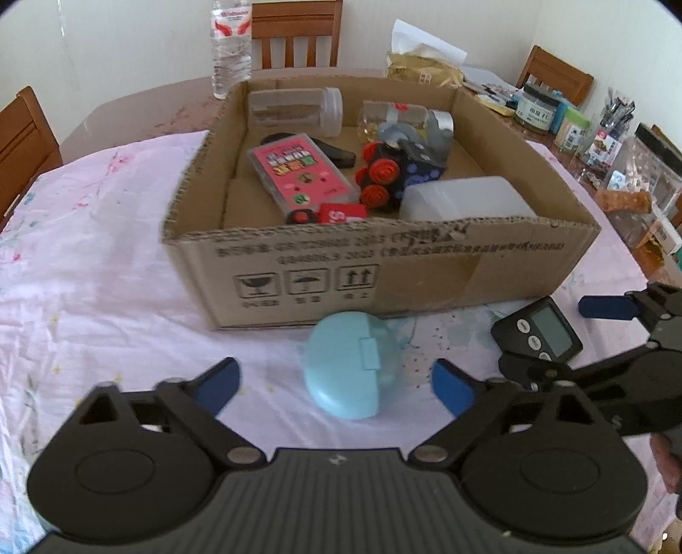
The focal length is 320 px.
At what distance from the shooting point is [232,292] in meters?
0.148

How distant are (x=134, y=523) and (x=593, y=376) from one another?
17.0 centimetres

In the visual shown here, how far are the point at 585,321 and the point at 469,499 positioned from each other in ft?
0.770

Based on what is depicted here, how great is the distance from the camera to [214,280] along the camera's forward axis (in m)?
0.139

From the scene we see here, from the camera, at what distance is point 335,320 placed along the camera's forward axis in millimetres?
168

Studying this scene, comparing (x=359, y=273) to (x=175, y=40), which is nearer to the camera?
(x=359, y=273)

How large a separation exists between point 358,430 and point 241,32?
0.482 m

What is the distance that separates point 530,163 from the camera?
0.692 feet

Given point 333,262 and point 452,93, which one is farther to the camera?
point 452,93

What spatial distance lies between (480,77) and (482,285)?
1.249 metres

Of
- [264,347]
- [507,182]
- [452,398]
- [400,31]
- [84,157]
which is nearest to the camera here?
[452,398]

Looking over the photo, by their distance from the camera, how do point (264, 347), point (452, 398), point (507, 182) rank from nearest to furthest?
point (452, 398) → point (264, 347) → point (507, 182)

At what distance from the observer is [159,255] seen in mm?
209

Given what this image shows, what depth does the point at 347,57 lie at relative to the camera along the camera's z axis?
1021 millimetres

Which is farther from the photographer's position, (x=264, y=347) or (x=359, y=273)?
(x=264, y=347)

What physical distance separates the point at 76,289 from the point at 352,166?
0.251m

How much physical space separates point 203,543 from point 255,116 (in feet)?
1.026

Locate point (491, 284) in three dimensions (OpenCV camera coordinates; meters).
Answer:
(0.093, -0.001, 0.175)

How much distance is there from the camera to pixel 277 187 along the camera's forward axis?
0.215 metres

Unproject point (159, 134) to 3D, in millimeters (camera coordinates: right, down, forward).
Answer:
(-234, -200, 335)

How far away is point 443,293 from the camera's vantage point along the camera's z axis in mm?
176

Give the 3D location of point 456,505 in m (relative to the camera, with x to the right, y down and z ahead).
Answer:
(0.021, 0.039, 0.043)

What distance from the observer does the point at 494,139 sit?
0.255 metres
